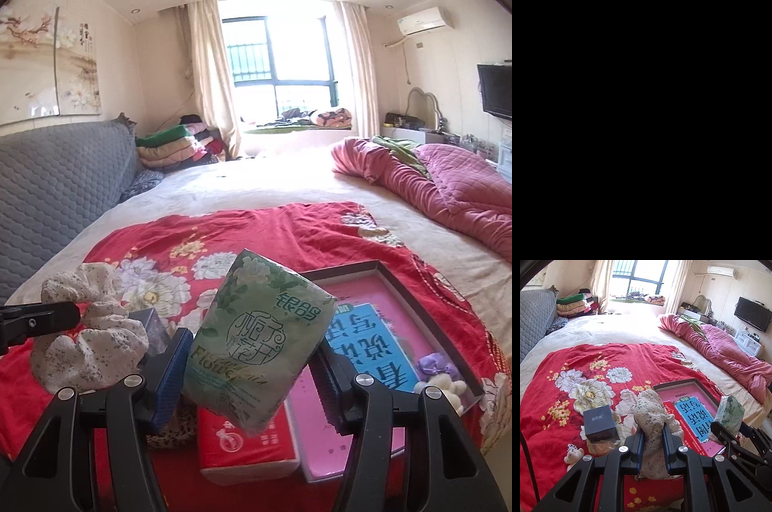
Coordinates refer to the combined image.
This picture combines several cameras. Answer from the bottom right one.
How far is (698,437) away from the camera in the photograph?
31.2cm

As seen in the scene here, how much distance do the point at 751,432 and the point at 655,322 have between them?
4.880 ft

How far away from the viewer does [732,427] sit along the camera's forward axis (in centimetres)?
13.7

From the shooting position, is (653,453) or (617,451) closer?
(617,451)

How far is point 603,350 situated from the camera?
58.1 centimetres

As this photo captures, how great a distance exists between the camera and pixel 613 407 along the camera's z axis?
354 mm

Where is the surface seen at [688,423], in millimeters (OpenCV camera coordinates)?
(136, 118, 349)

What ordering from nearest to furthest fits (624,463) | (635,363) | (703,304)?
(624,463) < (635,363) < (703,304)

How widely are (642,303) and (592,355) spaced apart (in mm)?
2684

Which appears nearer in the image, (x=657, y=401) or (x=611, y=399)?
(x=657, y=401)

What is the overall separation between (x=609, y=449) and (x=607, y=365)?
392 millimetres

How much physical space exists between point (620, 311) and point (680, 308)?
1.59m

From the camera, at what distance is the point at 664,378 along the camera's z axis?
50.3 centimetres

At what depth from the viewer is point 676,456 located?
70mm

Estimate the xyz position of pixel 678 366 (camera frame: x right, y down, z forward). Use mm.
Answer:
(161, -99, 571)

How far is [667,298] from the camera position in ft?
8.04

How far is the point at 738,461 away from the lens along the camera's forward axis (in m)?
0.08
